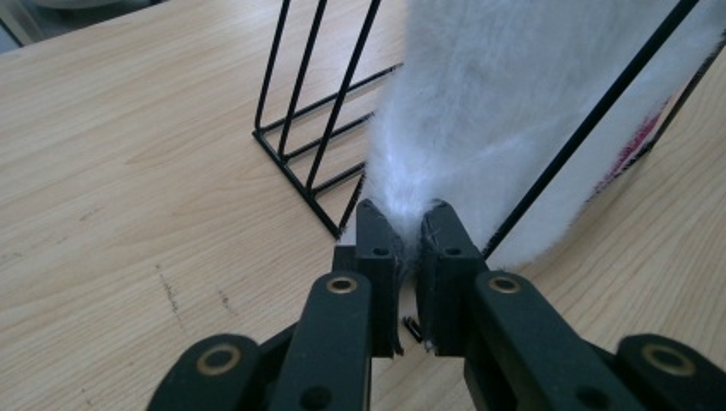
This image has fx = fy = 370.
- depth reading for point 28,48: 298 millimetres
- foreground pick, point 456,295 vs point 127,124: point 456,295
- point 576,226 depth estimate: 198 millimetres
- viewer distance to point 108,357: 164 millimetres
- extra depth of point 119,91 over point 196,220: 63 millimetres
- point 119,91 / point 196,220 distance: 139 millimetres
